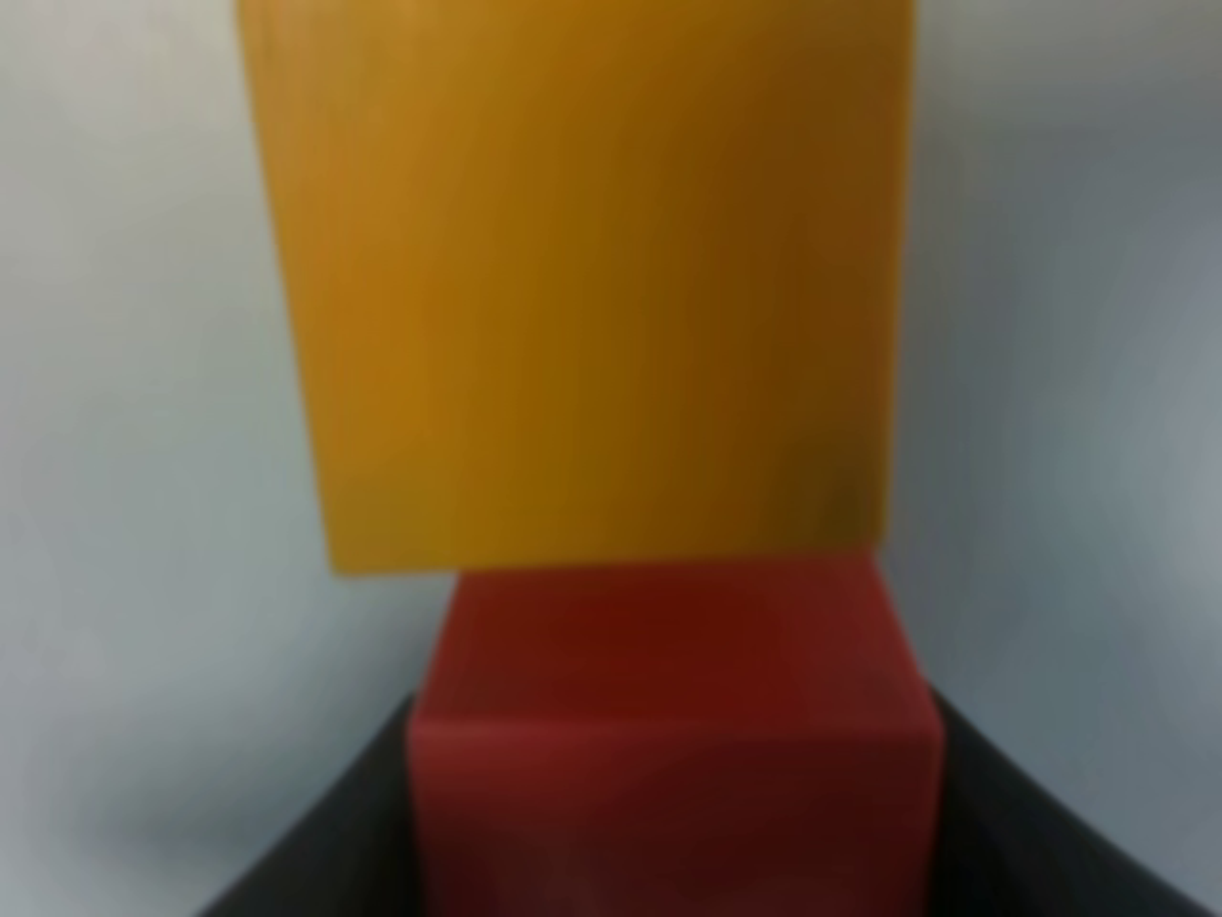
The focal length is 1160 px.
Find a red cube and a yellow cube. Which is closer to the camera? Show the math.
Red cube: pixel (669, 740), depth ≈ 9.9 cm
Yellow cube: pixel (587, 234), depth ≈ 7.8 cm
Depths: 7.8 < 9.9
Closer to the camera: yellow cube
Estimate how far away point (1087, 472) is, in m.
0.13
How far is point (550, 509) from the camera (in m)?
0.08
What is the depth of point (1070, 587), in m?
0.14
